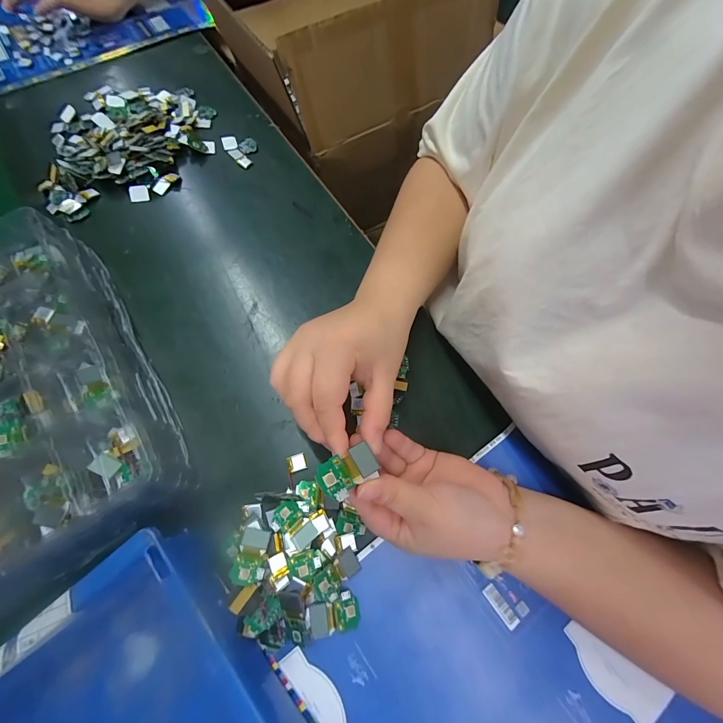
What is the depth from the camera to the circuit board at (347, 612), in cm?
25.7
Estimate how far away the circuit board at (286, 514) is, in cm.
27.4
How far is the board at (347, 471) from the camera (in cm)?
20.6
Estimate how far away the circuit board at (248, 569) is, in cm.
25.7
